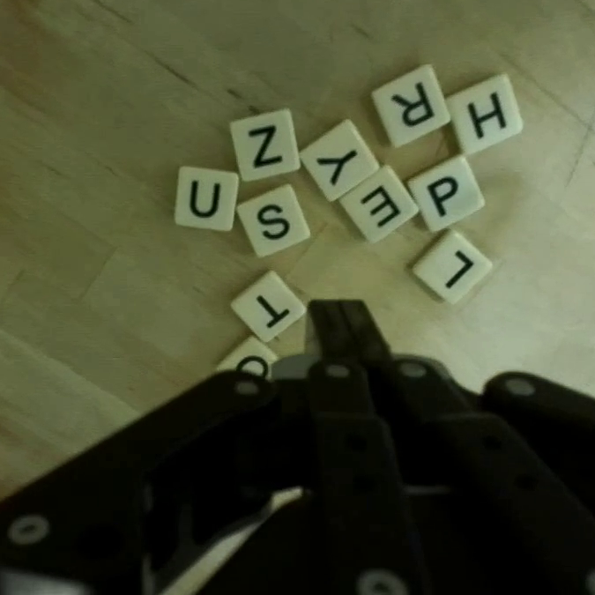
After turning this image a quarter turn counterclockwise, is the separate tile at x=452, y=267 above or below the white tile at x=338, y=159?
(a) below
(b) above
b
If you rotated the image a full 360 degrees, which side of the white tile at x=338, y=159 would the separate tile at x=452, y=267 be on, left or right?
(a) left
(b) right
b
